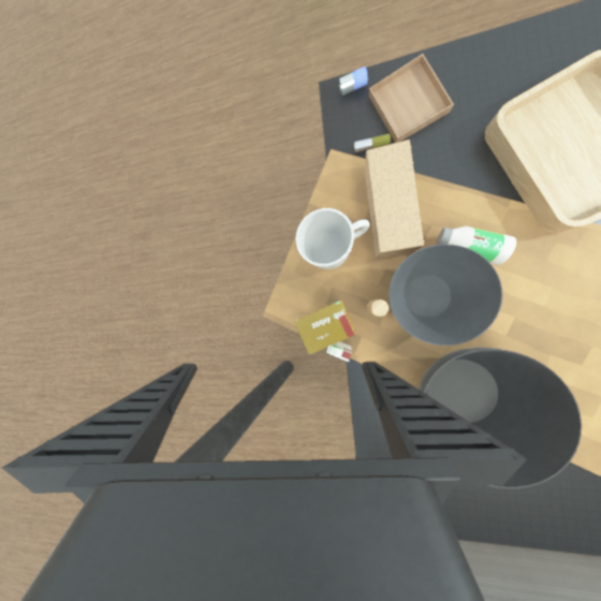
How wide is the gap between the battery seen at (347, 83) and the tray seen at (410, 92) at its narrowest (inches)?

Around 0.7 inches

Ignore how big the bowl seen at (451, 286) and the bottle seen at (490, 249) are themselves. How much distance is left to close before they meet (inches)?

Around 0.7 inches

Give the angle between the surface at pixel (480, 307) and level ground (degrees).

Around 62 degrees

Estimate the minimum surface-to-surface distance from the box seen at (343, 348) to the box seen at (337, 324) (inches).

Around 0.4 inches

